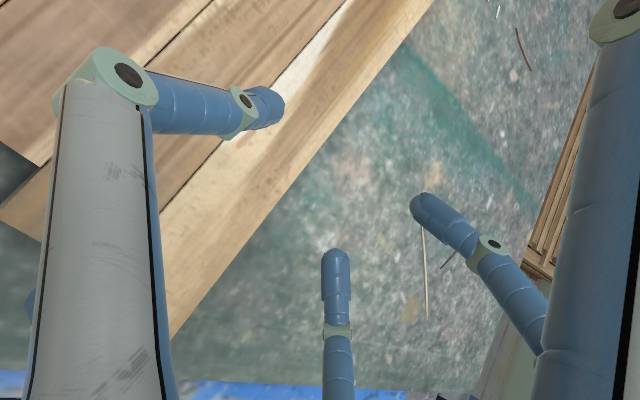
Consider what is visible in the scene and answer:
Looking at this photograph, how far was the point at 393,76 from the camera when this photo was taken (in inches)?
13.73

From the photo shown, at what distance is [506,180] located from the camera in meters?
0.513

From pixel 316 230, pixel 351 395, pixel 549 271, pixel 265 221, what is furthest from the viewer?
pixel 549 271

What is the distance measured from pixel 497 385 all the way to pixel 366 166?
2852 millimetres

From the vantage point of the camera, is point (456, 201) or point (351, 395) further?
point (456, 201)

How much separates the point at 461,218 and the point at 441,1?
0.298 m

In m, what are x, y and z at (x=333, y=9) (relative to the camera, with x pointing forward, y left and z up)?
(0.273, -0.010, 0.139)

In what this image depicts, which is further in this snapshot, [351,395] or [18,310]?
[18,310]

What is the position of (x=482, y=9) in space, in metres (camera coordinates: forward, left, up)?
(0.411, -0.179, 0.210)

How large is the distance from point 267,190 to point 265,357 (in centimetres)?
15.0

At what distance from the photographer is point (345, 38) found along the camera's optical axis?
0.931ft

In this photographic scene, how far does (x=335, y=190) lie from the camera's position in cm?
33.2

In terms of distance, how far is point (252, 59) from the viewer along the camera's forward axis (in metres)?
0.243

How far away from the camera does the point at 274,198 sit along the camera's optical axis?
0.272m

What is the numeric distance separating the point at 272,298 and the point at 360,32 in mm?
225

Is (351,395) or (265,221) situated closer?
(351,395)

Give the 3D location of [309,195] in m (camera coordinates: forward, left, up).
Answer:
(0.315, 0.009, 0.004)

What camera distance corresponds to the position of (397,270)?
1.329ft

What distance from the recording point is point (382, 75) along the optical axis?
0.340 m

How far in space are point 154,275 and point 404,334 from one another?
0.428 metres

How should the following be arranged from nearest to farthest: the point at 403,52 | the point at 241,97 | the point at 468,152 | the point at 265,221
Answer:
the point at 241,97, the point at 265,221, the point at 403,52, the point at 468,152

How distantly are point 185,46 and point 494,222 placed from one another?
452 mm

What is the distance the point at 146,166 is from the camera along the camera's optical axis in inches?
2.41
